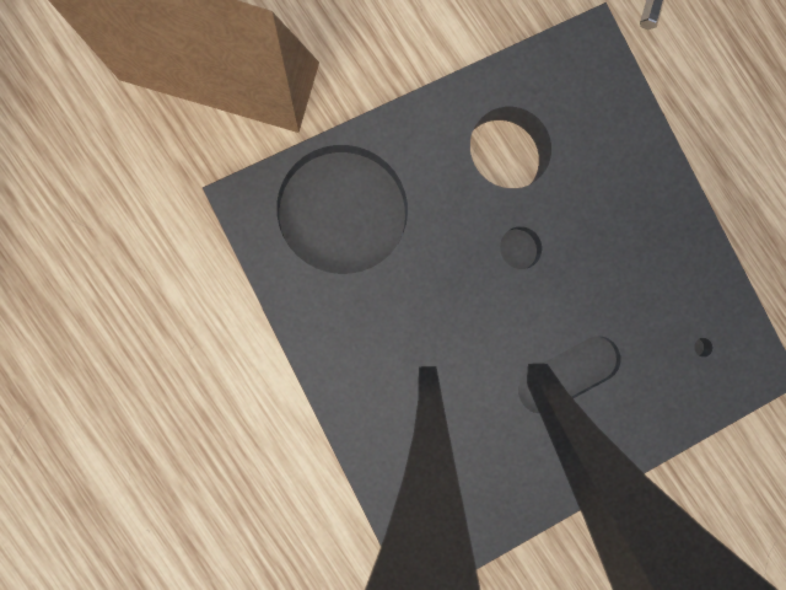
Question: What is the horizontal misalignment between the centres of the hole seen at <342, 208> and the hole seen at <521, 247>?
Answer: 69mm.

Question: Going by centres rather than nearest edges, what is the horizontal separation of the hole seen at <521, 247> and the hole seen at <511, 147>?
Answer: 39mm.

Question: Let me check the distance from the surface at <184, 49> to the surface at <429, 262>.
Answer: 107mm.

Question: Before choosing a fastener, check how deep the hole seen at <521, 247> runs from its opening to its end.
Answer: 6mm.

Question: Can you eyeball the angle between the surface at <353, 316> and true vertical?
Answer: 90°.

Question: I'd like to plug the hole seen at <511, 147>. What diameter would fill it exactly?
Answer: 32mm.

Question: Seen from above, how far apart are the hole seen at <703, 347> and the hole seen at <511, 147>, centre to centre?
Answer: 108mm.

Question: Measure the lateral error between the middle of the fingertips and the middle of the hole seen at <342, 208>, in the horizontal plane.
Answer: 70mm.

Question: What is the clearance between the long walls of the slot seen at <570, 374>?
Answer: 17mm.

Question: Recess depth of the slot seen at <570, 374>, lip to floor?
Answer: 4mm.

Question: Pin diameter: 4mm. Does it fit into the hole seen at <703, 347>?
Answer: Yes.

